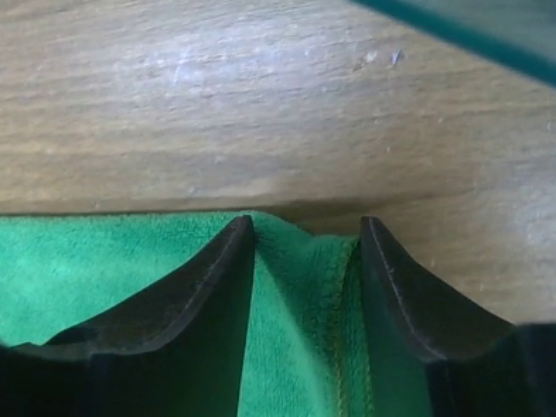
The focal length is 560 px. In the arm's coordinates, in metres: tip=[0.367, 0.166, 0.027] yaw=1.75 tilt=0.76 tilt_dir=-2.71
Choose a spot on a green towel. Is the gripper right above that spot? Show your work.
Green towel: at (14, 279)
Where the gripper would land: (317, 220)
Error right in the picture ≈ -0.104 m
Error up in the picture ≈ -0.024 m
Picture right, in the arm's axes = (cos(yaw), sin(yaw)) = (cos(1.75), sin(1.75)) = (-0.178, 0.984)
Picture up, in the arm's axes = (-sin(yaw), cos(yaw)) = (-0.984, -0.178)
Move = error right * picture right + error up * picture up = -0.104 * (-0.178, 0.984) + (-0.024) * (-0.984, -0.178) = (0.042, -0.098) m
Goal = tip + move = (0.367, 0.166) + (0.042, -0.098) = (0.409, 0.068) m
Length of the move = sqrt(0.042^2 + (-0.098)^2) = 0.107 m
Lined up (within 0.02 m)? 0.107 >= 0.02, so no
